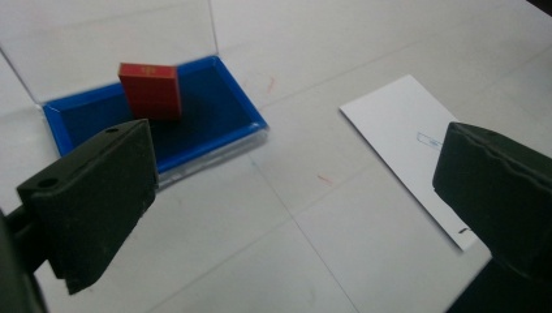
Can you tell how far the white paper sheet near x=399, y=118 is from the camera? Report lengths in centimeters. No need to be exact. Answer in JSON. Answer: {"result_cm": 27}
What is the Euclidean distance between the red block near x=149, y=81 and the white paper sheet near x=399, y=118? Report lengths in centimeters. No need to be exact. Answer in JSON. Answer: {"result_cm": 22}
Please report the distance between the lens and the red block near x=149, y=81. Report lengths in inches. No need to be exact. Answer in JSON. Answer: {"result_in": 7}
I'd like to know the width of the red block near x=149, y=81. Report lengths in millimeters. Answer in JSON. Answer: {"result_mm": 34}
